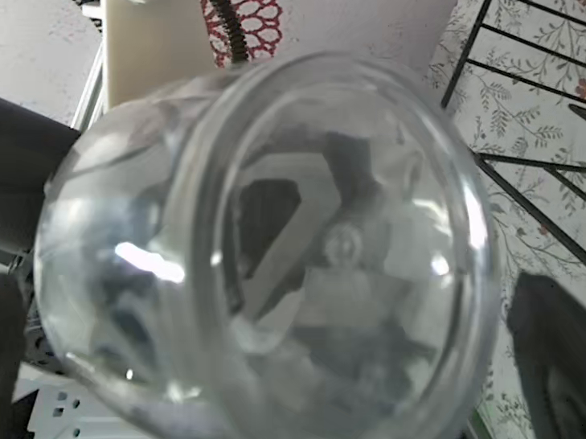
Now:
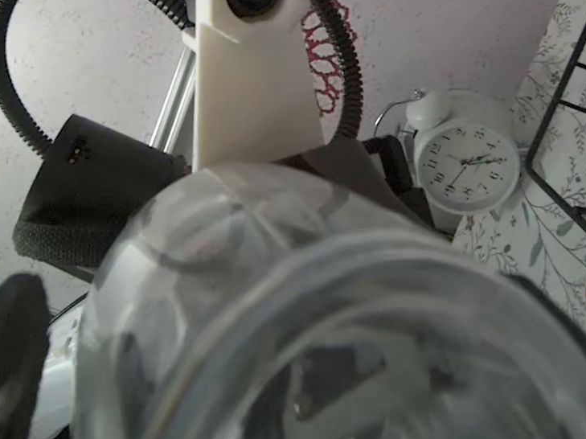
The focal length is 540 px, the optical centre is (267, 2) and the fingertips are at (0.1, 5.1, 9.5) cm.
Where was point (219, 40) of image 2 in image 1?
[125, 3]
